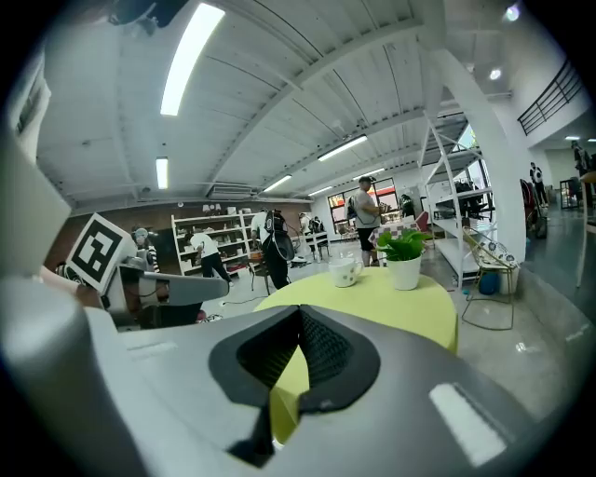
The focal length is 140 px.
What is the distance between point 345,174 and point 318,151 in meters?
1.603

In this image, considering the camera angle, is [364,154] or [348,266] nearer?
[348,266]

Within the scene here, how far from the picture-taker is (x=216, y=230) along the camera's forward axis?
3.741 metres

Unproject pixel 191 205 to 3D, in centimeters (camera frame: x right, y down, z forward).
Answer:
(-321.0, -91.6, 351.2)

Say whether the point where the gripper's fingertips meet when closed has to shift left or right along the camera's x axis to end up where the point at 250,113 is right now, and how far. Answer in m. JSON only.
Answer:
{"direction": "left", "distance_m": 0.722}

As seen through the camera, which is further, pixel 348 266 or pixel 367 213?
pixel 367 213

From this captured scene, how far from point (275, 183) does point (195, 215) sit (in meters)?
2.524

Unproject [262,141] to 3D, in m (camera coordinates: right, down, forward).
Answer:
(-0.729, -1.843, 2.371)

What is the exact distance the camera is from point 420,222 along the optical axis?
2387mm

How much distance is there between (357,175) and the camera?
4.439 m

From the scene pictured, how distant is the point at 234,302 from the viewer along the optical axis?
6.566ft

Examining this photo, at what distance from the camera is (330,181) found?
4569 mm

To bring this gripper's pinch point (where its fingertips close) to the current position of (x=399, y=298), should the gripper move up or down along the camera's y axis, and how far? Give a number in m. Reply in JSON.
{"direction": "down", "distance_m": 0.110}

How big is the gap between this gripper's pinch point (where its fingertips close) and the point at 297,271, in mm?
3211

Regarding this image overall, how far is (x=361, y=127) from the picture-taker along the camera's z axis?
2.304m

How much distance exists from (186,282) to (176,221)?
13.017 feet

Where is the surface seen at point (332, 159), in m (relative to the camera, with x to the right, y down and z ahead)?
(0.943, -2.187, 3.671)

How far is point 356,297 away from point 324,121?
284.1 centimetres

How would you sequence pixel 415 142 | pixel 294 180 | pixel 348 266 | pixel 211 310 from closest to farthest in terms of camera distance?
1. pixel 348 266
2. pixel 211 310
3. pixel 415 142
4. pixel 294 180

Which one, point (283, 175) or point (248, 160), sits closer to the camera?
point (248, 160)

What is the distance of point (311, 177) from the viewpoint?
4564 mm

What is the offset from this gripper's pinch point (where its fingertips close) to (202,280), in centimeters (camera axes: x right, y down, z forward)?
(-10.4, -0.2, 3.2)

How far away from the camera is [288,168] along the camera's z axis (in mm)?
3789

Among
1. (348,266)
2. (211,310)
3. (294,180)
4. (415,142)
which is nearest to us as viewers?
(348,266)

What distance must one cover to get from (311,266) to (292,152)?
278.6cm

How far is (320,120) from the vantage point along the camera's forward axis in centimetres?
206.4

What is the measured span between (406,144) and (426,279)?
4545mm
